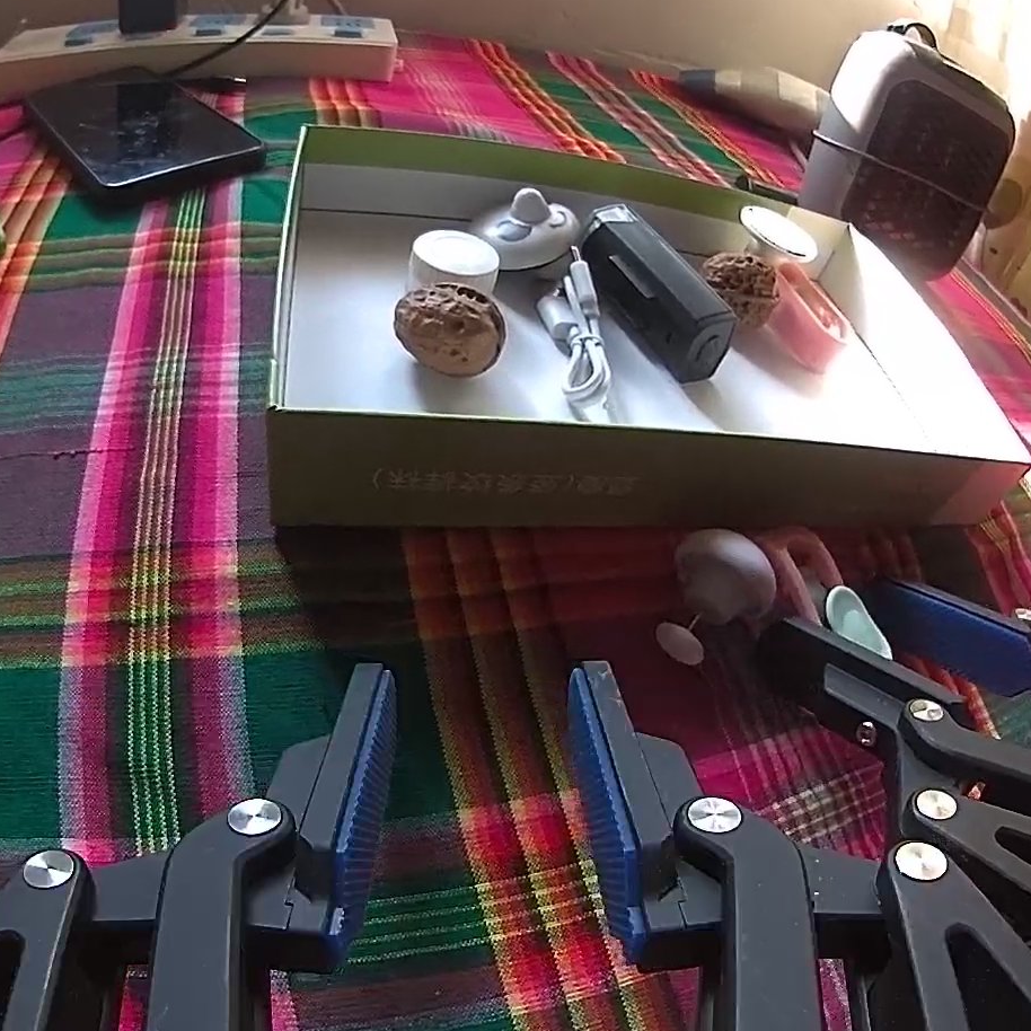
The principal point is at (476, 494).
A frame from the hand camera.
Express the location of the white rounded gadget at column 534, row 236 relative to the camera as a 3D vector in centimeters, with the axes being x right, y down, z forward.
[1.8, -8.8, 21.4]
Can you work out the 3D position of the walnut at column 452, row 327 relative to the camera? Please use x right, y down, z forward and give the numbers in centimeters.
[-0.7, -4.5, 17.1]
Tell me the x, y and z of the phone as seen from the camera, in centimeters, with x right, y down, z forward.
[-15.1, -16.2, 24.4]
